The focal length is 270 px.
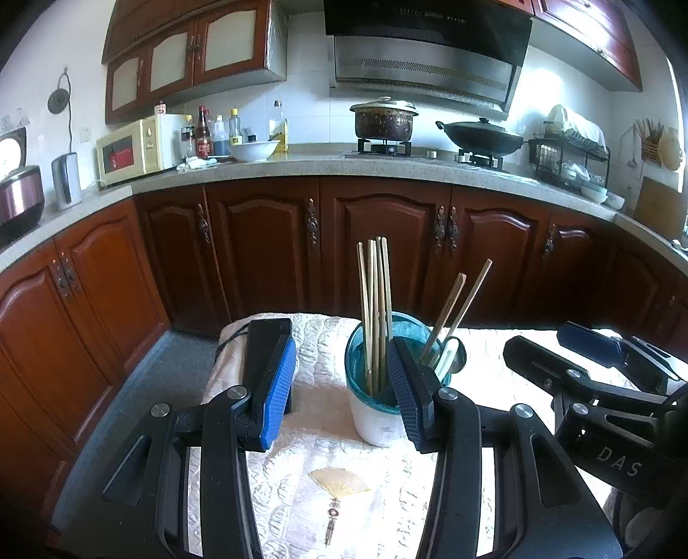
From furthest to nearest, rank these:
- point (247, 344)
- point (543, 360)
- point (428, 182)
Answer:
point (428, 182), point (247, 344), point (543, 360)

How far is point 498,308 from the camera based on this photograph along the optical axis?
905mm

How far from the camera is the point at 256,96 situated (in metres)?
1.08

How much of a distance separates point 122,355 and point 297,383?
38.11 inches

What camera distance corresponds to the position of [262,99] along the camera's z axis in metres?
1.09

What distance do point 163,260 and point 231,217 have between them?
423 millimetres

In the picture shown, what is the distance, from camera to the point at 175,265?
95.8 centimetres

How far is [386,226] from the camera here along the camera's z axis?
2.641ft

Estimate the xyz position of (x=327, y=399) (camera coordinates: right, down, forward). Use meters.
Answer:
(-0.019, 0.172, 0.360)

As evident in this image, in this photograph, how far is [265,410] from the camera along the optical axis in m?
0.08

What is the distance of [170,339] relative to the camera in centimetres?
114.1

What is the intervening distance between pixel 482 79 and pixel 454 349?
129.9cm

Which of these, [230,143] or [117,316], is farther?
[230,143]

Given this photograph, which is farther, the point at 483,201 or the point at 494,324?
the point at 494,324

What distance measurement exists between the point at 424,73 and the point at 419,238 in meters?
0.83

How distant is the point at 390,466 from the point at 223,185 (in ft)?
2.86

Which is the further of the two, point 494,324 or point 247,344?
point 494,324

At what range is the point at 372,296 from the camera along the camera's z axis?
0.30 meters

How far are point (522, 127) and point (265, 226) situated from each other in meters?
1.37

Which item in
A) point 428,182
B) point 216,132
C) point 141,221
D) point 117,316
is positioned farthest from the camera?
point 216,132

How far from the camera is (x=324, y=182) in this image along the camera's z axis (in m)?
0.75

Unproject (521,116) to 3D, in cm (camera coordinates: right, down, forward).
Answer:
(95.2, -86.5, 94.1)

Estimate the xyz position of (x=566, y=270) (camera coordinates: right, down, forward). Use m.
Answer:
(0.911, -0.044, 0.775)
